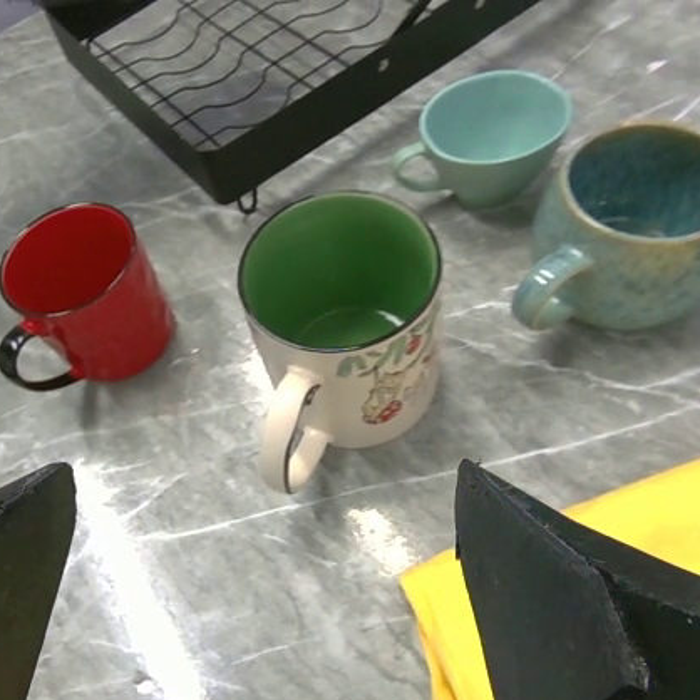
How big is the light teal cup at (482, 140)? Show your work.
True size ≈ 9.3 cm
Edges: (452, 191), (524, 72)
Size in the image = √((524 - 452)² + (191 - 72)²) = 139 px
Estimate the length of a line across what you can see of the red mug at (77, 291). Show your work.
True size ≈ 11.2 cm
Edges: (65, 206), (91, 380)
Size in the image = √((91 - 65)² + (380 - 206)²) = 176 px
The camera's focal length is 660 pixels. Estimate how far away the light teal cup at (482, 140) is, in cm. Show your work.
Distance = focal length × true size / size in the image = 660 × 9.3 / 139 = 44.2 cm
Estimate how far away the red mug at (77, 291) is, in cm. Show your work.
Distance = focal length × true size / size in the image = 660 × 11.2 / 176 = 42.0 cm
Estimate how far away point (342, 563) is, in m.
0.363
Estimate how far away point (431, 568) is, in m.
0.331
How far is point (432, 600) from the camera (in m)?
0.321
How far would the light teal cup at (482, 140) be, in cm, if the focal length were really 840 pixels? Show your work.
Distance = focal length × true size / size in the image = 840 × 9.3 / 139 = 56.2 cm
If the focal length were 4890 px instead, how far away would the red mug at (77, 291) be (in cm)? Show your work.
Distance = focal length × true size / size in the image = 4890 × 11.2 / 176 = 311.2 cm
